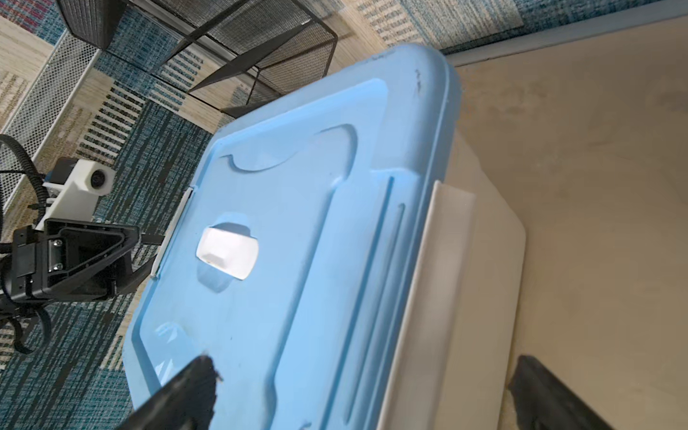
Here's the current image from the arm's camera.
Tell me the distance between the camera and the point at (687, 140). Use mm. 198 millimeters
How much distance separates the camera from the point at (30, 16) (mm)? 596 millimeters
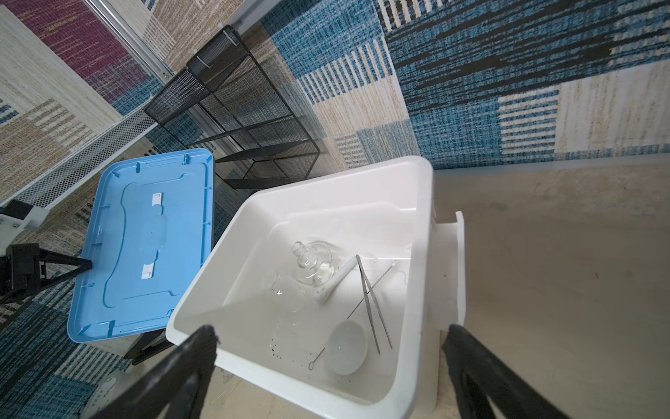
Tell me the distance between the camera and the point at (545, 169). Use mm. 368 millimeters
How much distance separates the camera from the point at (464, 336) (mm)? 84 millimeters
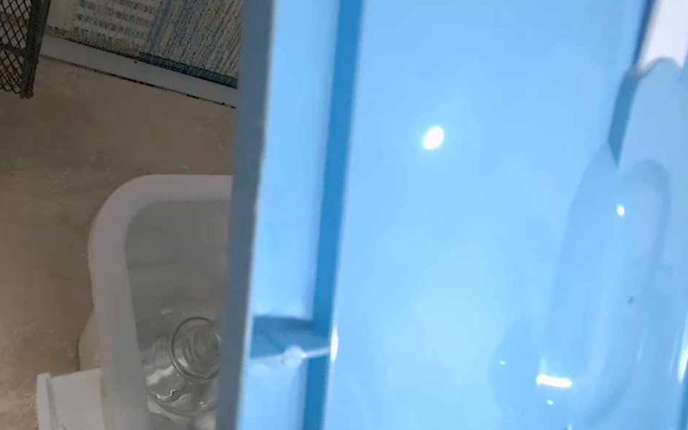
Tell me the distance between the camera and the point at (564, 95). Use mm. 131 millimeters
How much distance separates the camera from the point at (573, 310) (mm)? 152 millimeters
